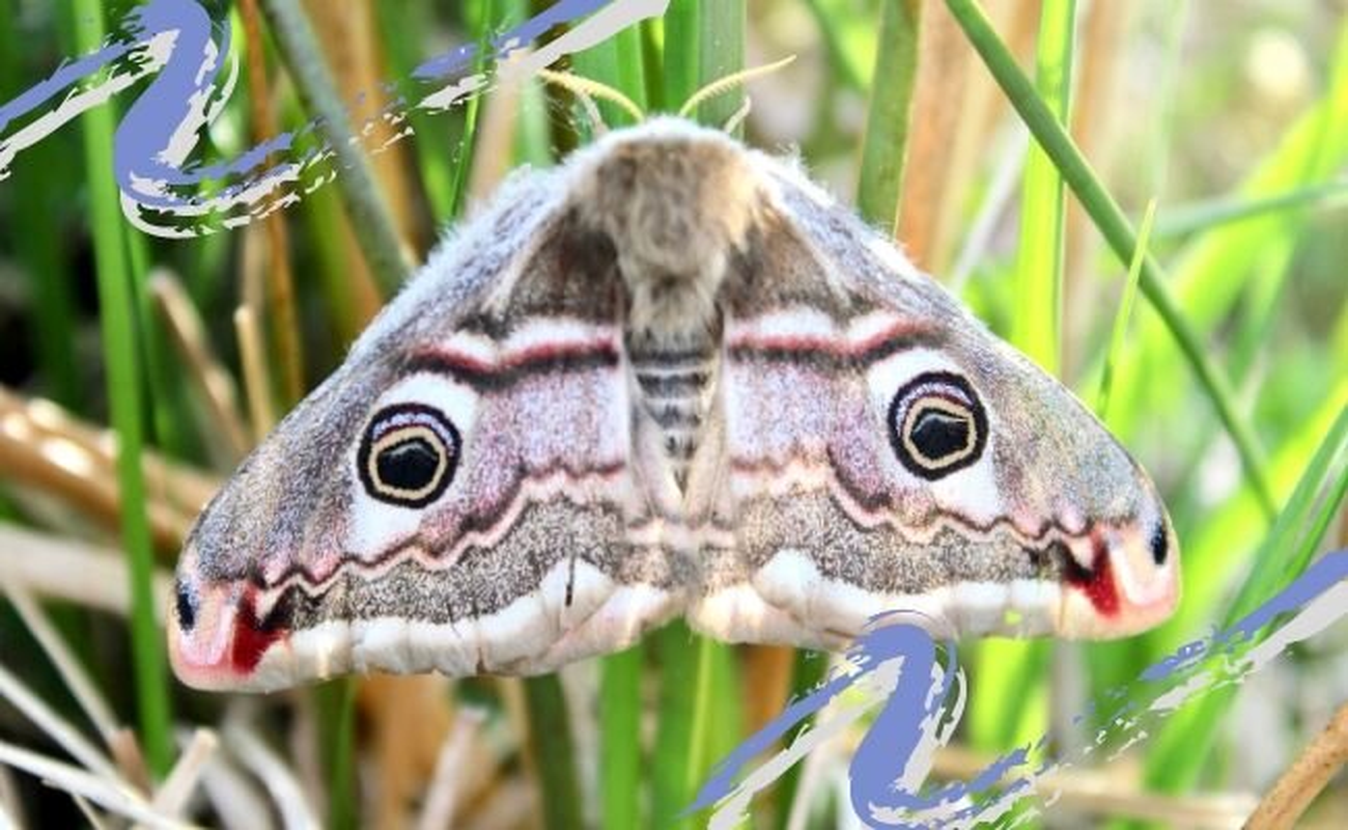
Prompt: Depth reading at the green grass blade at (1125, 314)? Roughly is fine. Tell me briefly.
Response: 6 inches, roughly.

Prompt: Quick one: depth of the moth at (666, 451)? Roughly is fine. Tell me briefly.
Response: 7 inches.

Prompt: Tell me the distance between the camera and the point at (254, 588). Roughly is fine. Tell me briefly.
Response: I'd estimate 6 inches.

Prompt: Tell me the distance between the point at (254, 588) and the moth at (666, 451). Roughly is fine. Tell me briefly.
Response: approx 1 inch

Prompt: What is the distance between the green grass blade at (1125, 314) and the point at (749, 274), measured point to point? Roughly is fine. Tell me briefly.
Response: approx 1 inch

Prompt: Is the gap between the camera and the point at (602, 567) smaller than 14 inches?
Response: Yes

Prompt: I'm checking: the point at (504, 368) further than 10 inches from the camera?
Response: No

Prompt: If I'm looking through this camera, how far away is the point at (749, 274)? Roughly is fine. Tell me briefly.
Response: It's roughly 7 inches from the lens.

